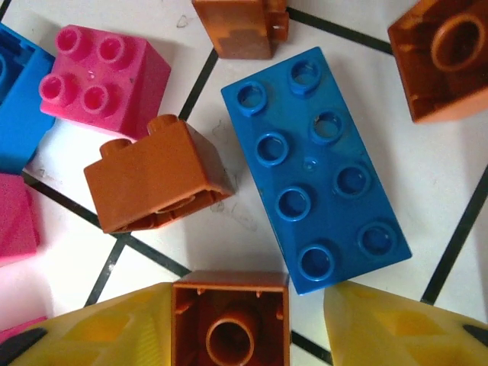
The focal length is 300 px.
Which direction, right or left, in the image should the blue lego at (x=338, y=232) be carried to place it onto the orange-brown brick at (x=149, y=182)?
=> left
Listing them right to left as the camera sees them, which should I name first, the orange-brown brick at (x=149, y=182) or the blue lego at (x=338, y=232)?
=> the blue lego
